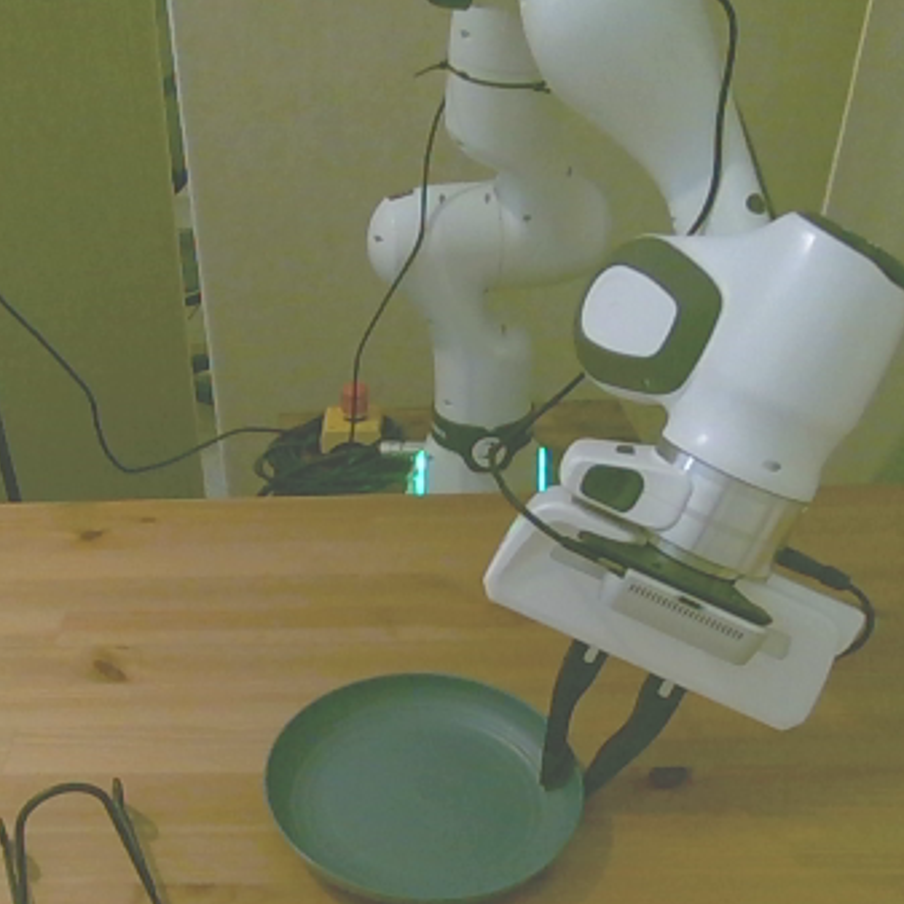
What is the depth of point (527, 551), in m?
0.593
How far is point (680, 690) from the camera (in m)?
0.602
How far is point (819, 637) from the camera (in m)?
0.566
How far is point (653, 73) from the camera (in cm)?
64.4
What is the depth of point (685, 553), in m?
0.548
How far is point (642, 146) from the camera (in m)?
0.690
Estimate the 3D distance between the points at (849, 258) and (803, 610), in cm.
18.5
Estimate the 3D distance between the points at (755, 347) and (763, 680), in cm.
18.7
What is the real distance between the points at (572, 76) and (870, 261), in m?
0.258
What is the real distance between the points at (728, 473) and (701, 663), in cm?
11.6
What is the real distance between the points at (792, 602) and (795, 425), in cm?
10.4
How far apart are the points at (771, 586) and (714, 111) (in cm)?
31.5
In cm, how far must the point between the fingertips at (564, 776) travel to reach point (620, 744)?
4.6
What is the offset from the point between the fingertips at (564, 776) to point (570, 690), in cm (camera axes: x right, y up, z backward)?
-0.4, 5.7, 2.9
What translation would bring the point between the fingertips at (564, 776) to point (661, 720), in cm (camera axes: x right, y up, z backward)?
4.8, 4.1, 3.8
